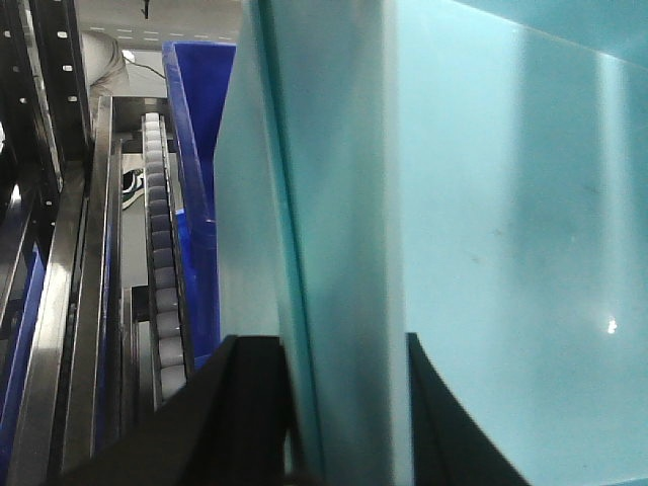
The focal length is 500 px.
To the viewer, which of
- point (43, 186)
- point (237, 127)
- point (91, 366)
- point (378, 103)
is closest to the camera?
point (378, 103)

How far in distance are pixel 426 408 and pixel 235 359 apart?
0.132ft

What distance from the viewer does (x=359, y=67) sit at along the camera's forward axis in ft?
0.289

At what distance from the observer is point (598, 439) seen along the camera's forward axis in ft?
0.738

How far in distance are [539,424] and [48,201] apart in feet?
2.078

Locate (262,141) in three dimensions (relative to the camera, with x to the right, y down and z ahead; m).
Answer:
(-0.014, -0.022, 0.139)

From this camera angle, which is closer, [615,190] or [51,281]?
[615,190]

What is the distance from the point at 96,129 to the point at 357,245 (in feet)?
2.601

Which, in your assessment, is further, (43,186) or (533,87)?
(43,186)

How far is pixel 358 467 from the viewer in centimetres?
9.0

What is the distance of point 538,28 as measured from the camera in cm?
23.9

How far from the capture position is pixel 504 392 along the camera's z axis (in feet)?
0.675

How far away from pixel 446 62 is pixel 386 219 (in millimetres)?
155

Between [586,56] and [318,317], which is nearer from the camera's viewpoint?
[318,317]

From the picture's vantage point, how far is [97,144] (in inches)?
30.00

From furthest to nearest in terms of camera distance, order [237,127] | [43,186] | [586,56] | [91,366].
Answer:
[43,186] > [91,366] > [586,56] > [237,127]

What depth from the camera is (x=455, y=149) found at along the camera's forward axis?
0.213 metres

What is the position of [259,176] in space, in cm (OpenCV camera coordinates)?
(-1.6, -1.3, 14.7)

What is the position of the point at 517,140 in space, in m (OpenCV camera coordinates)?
(0.093, -0.036, 0.228)

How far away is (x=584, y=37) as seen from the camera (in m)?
0.250

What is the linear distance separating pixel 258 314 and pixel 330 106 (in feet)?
0.241

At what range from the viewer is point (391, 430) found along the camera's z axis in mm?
77

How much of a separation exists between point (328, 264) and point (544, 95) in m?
0.178
